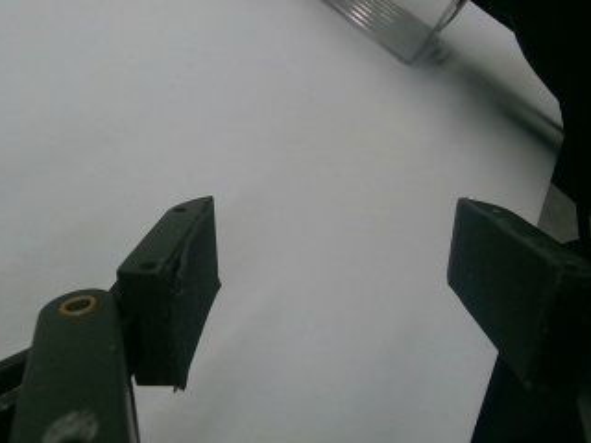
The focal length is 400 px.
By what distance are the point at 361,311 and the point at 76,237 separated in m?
0.137

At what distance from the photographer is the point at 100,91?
216 millimetres

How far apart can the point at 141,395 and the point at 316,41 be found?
280 millimetres

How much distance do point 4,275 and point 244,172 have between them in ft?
0.393

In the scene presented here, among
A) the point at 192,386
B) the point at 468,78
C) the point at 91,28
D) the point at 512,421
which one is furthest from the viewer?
the point at 468,78

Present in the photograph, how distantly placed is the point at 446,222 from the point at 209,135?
0.160 meters

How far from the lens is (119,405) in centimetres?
5.0

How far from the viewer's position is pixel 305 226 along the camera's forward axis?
0.717 feet

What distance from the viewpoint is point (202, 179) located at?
0.210m

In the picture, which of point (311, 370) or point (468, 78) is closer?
point (311, 370)

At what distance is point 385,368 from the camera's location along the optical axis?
19.2cm

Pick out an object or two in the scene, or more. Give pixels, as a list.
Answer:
- clear rack [401, 24]

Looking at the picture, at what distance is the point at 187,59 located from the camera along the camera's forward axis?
10.01 inches

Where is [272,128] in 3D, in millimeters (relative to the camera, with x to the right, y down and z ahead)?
(-14, -58, 249)

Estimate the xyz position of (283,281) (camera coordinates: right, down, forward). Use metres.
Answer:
(-0.006, 0.029, 0.196)

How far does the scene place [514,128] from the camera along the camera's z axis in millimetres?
366

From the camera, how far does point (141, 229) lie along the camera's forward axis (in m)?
0.183

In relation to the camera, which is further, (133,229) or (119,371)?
(133,229)
